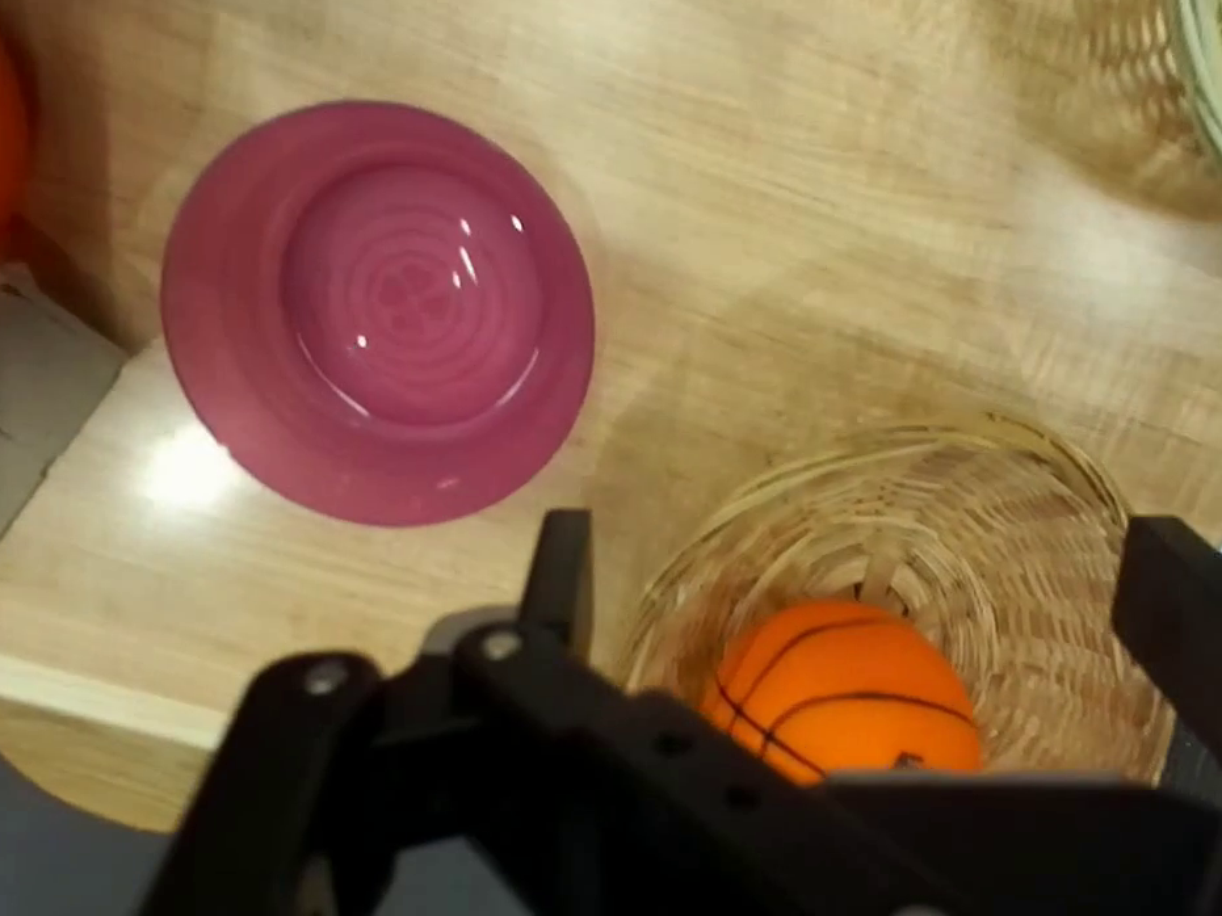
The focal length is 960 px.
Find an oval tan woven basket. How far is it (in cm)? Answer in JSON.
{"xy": [949, 524], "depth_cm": 32.8}
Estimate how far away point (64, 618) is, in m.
0.352
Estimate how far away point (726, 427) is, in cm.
33.2
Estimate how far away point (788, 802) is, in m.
0.082
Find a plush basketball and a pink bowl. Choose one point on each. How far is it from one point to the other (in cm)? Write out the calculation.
Plush basketball: pixel (839, 694), depth ≈ 28.1 cm
Pink bowl: pixel (378, 284), depth ≈ 31.3 cm
Gap across the image ≈ 19.1 cm
Depth gap = 31.3 - 28.1 = 3.2 cm
Distance = sqrt(gap across the image^2 + depth gap^2) = sqrt(19.1^2 + 3.2^2) = 19.4 cm
